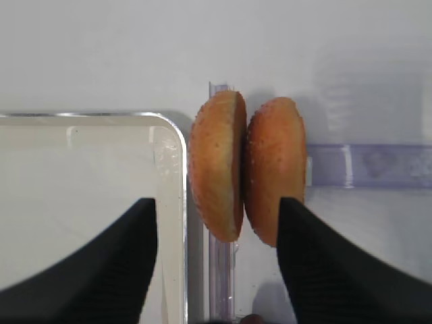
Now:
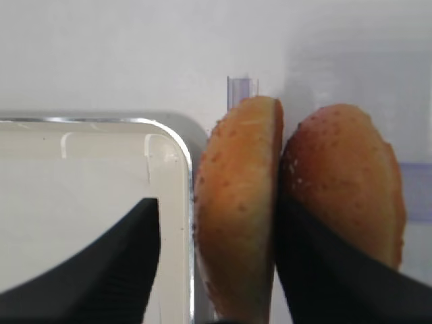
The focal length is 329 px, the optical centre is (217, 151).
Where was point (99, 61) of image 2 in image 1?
[117, 73]
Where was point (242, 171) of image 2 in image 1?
[210, 130]
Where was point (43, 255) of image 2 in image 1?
[72, 221]
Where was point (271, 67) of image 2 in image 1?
[242, 75]
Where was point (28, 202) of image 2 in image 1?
[61, 180]
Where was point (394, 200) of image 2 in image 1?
[301, 148]
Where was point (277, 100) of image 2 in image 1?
[238, 93]
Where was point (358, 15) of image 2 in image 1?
[302, 38]
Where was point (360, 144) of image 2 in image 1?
[283, 117]
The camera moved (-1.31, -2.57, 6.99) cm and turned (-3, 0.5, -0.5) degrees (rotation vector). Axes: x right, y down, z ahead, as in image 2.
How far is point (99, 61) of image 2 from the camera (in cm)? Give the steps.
Same point in image 1: (117, 73)
Lens distortion: small
Without the rotation = (117, 73) rotated by (3, -0.5, 0.5) degrees = (113, 53)
Parallax in x = 113 - 99 = 14 px
Pixels from centre = 113 - 217 = -104 px
Depth = (focal length * move right - pixels from centre * move ahead) / parallax = (329 * (-1.31) - (-104) * 6.99) / 14 = (-430.99 - (-726.96)) / 14 = 295.97 / 14 = 21.1 cm
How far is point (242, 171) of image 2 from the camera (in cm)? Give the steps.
Same point in image 1: (210, 130)
Lens distortion: small
Without the rotation = (210, 130) rotated by (3, -0.5, 0.5) degrees = (207, 113)
Parallax in y = 113 - 171 = -58 px
Pixels from centre = 113 - 151 = -38 px
Depth = (focal length * move down - pixels from centre * move ahead) / parallax = (329 * (-2.57) - (-38) * 6.99) / (-58) = (-845.53 - (-265.62)) / (-58) = -579.91 / (-58) = 10.0 cm
